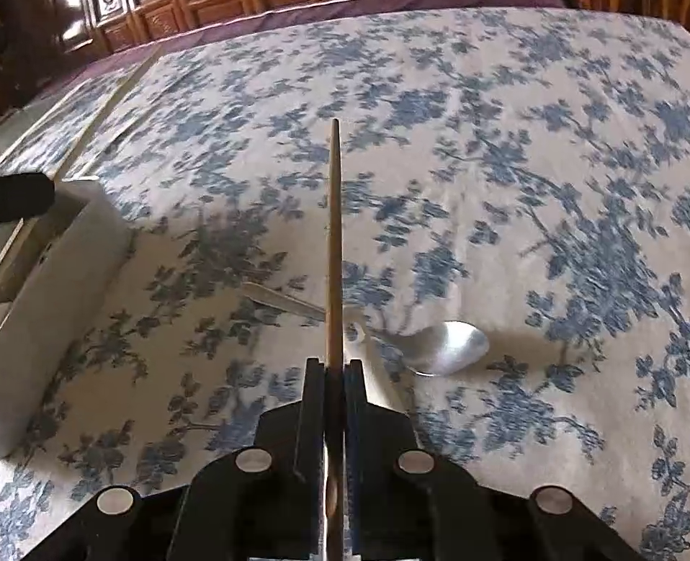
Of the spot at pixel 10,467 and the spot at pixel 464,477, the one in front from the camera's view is the spot at pixel 464,477.
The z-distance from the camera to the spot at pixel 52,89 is 51 inches.
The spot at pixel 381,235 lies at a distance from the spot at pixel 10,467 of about 11 inches.
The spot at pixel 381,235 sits 10 inches from the camera.
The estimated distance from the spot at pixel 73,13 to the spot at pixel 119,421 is 74 inches.
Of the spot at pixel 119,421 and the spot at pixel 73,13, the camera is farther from the spot at pixel 73,13.
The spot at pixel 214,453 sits 8 inches from the camera.
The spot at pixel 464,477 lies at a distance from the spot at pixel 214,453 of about 6 inches.
